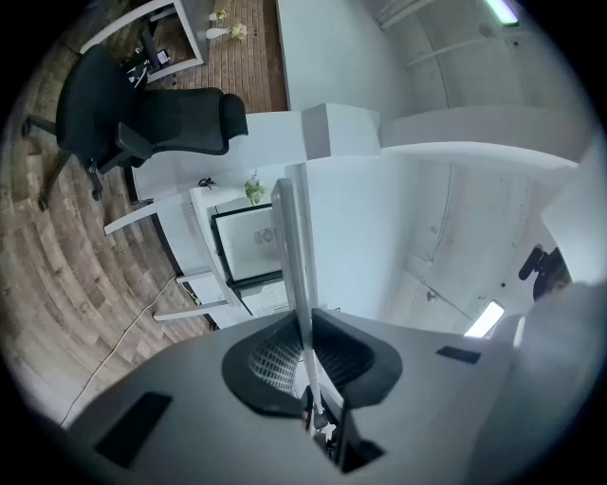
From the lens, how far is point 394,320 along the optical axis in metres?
2.34

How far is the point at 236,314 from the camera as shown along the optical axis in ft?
5.26

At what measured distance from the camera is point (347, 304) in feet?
6.29

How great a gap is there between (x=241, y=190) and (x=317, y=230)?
777 millimetres

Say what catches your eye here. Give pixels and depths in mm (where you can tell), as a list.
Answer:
- fridge [248, 244]: 940 mm
- shelf [293, 250]

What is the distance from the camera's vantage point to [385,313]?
247.9 centimetres

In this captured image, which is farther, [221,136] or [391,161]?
[391,161]

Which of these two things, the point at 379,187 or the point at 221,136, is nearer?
the point at 221,136

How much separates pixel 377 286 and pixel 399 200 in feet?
4.26

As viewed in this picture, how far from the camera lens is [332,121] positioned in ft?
2.62

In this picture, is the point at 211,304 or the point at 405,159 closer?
the point at 211,304

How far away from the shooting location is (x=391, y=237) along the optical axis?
1.69m

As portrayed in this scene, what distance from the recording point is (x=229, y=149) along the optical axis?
796 millimetres

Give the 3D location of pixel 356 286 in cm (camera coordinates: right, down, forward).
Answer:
(69.4, 63.2, 182.3)

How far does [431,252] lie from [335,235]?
4.704ft

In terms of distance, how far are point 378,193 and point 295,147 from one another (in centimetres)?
98.0

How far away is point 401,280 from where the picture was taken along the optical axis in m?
2.14

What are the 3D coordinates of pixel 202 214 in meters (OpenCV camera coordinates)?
(-0.501, -0.125, 0.610)
